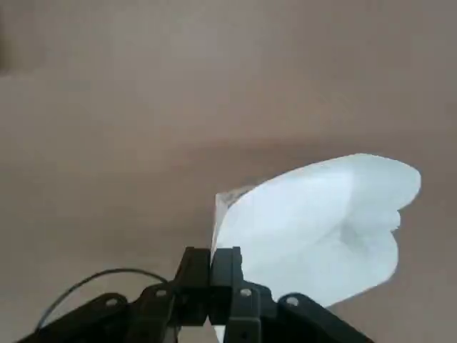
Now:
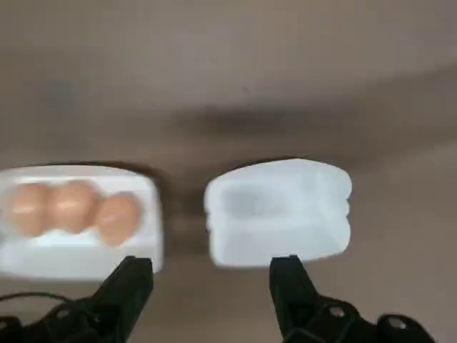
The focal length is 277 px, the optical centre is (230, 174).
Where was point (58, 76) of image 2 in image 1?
out of view
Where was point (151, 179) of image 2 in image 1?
out of view
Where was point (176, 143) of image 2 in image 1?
out of view
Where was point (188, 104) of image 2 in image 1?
out of view
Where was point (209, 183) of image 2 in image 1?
out of view
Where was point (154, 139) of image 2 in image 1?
out of view
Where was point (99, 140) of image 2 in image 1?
out of view
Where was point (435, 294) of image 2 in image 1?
[331, 128]
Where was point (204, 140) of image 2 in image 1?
out of view
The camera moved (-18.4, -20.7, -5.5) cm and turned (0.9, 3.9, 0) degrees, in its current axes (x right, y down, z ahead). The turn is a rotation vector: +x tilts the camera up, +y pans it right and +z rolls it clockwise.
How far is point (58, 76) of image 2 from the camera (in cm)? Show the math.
In image 1: out of view, so can't triangulate
Estimated depth ≈ 27.0 cm
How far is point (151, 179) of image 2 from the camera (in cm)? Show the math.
In image 1: out of view, so can't triangulate
Estimated depth ≈ 29.9 cm
